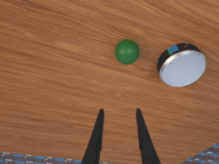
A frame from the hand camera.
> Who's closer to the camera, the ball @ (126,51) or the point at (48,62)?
The ball @ (126,51).
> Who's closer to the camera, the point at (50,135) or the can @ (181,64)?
The can @ (181,64).
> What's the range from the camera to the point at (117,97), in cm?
Roughly 35.6cm.
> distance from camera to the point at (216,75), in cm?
Roughly 29.6cm.
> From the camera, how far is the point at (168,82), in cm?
Roughly 26.9cm.
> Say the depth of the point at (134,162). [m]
Roughly 0.667m.
